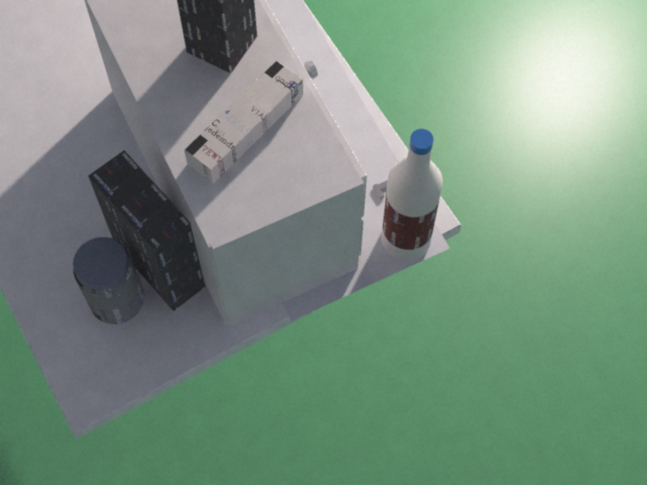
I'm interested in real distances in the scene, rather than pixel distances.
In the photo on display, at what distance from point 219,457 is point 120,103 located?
0.80 metres

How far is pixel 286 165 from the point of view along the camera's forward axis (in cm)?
147.8

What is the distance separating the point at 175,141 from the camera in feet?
4.90

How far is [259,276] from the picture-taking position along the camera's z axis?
5.146 ft

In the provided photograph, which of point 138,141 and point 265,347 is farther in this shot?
point 265,347

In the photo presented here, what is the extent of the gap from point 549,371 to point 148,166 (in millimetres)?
992

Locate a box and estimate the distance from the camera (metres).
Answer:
(149,229), 1.496 metres

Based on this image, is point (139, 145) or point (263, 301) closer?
point (263, 301)

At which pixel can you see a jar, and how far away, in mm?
(108, 280), 1553 mm

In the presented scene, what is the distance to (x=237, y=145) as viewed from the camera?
4.756 feet

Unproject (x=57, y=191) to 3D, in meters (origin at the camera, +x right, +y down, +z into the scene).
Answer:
(-0.414, -0.080, 1.770)

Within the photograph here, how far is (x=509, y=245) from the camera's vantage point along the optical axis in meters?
2.45

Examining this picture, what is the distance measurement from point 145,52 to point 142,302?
14.66 inches

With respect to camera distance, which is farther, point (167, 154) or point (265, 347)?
point (265, 347)

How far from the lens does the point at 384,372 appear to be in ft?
7.63

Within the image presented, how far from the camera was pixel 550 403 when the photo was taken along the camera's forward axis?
229.8cm

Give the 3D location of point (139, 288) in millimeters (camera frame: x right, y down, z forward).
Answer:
(-266, 67, 1643)

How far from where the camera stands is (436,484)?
87.72 inches

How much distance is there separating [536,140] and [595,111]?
0.522 ft
